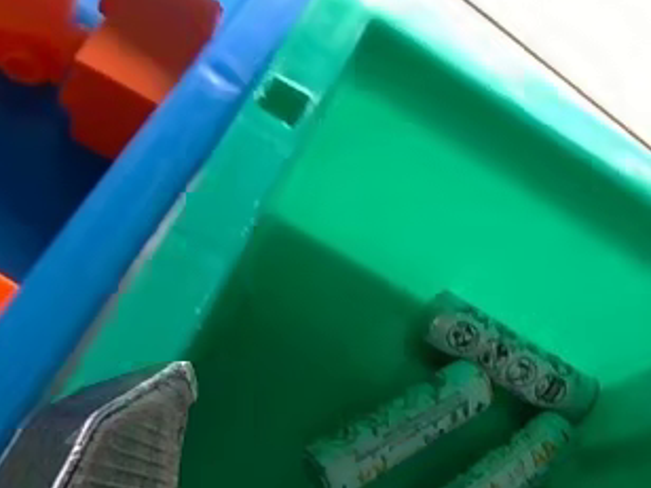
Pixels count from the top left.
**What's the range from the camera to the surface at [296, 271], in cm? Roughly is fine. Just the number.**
22

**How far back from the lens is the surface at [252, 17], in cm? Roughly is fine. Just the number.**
15

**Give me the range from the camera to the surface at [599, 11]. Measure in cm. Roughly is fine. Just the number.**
30

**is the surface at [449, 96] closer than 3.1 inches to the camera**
no

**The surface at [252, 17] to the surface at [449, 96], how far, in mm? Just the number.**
40

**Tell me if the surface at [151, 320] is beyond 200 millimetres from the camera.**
no

